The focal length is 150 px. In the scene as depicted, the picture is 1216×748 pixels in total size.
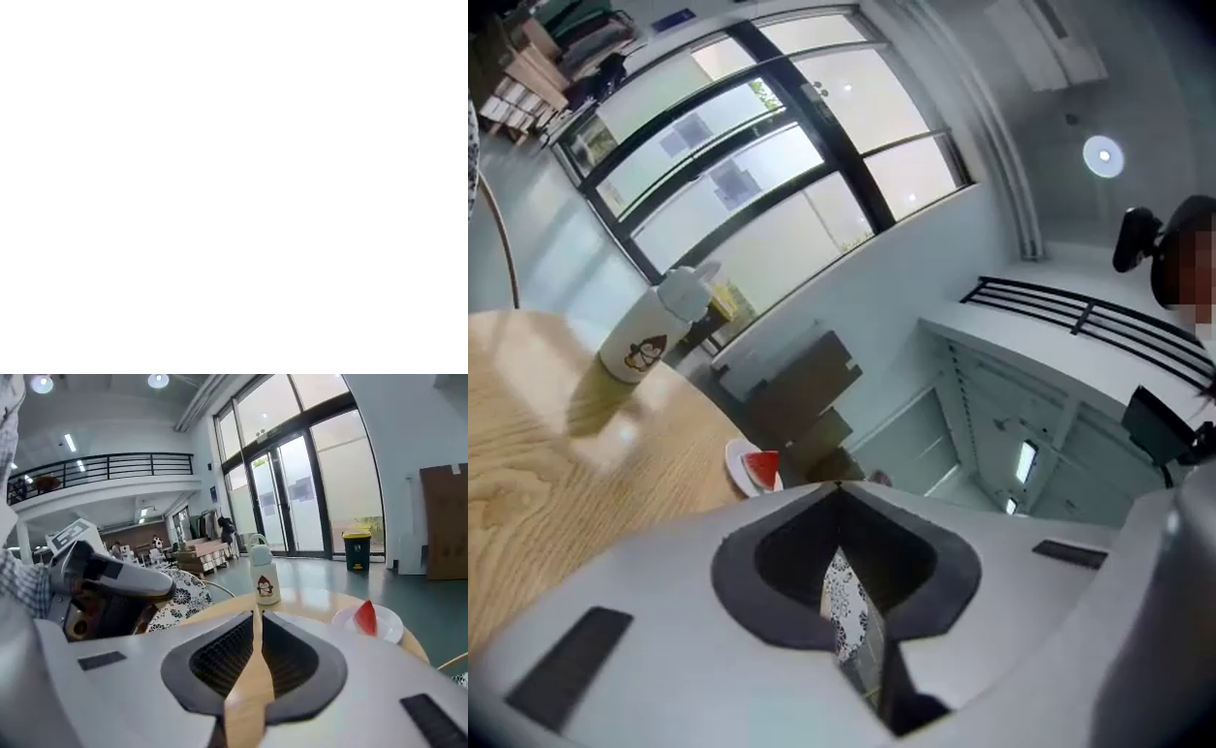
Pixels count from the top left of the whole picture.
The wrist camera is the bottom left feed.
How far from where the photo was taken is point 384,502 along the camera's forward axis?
45.43 inches

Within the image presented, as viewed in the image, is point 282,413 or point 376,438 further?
point 282,413

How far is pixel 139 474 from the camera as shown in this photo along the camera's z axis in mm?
3427

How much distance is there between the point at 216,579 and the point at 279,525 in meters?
1.68

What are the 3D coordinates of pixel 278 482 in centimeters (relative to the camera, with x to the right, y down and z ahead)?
(84.8, -154.6, 251.6)

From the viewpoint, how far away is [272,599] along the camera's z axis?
42.2 centimetres

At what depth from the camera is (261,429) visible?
2.27 metres

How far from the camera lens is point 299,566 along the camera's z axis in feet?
7.86

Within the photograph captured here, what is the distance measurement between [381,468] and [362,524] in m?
0.88

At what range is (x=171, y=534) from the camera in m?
7.48

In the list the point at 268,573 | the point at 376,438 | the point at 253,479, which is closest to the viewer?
the point at 268,573

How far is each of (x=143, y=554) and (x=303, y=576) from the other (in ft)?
25.34

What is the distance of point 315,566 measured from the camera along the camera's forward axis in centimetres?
221.1

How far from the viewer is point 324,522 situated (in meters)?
2.09

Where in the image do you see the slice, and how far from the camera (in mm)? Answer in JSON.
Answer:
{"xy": [366, 615], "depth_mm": 203}

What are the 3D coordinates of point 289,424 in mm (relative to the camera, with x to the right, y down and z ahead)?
(930, -2444, 1815)

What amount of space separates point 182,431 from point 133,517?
14.613 ft

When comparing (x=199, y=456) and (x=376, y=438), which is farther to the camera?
(x=199, y=456)
